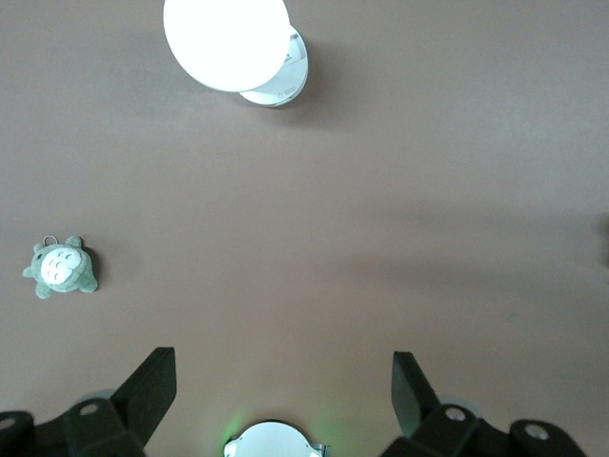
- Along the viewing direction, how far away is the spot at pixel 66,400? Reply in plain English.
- 71.0cm or so.
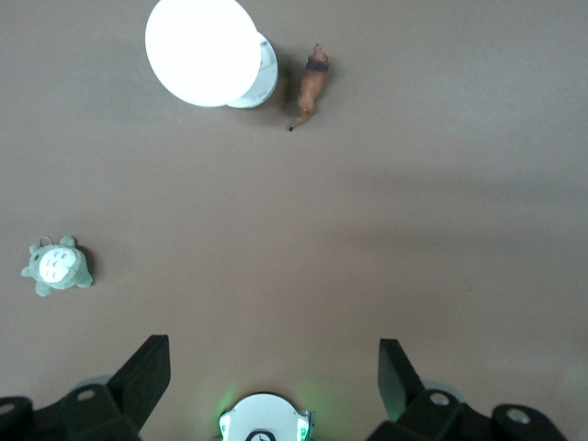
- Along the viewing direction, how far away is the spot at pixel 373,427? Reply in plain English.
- 77.3cm or so.
